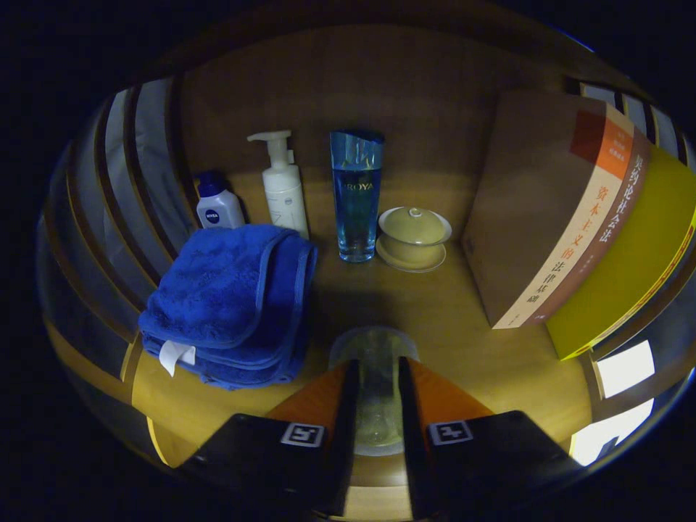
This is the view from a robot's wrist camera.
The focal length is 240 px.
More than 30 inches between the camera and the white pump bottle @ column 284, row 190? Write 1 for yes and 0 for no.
0

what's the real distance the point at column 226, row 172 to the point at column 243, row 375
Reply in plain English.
roughly 11.3 inches

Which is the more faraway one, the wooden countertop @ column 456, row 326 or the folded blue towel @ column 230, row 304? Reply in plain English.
The wooden countertop.

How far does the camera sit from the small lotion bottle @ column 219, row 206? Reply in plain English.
Maybe 10.8 inches.

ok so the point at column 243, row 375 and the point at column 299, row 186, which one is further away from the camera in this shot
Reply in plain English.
The point at column 299, row 186 is the farther one.

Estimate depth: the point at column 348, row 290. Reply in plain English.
About 10.7 inches.

